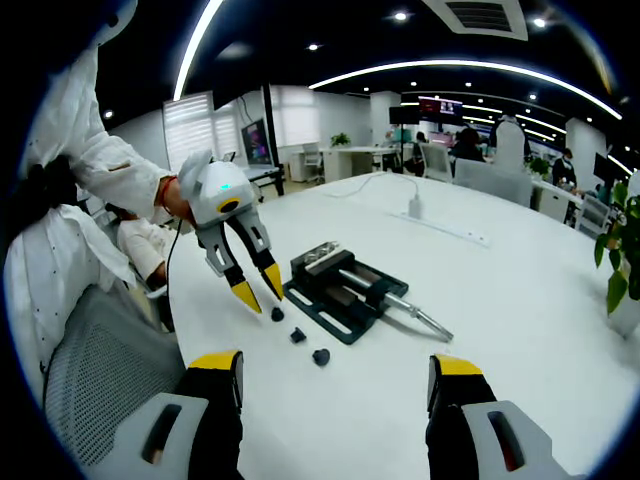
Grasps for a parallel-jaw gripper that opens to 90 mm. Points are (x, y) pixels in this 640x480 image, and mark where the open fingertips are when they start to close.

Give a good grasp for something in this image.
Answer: [[265, 319], [290, 311]]

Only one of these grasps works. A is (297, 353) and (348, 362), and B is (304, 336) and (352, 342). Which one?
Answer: A

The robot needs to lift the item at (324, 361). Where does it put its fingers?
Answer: [[304, 362], [340, 355]]

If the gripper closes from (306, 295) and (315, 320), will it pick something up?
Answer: No

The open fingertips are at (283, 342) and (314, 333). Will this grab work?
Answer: Yes

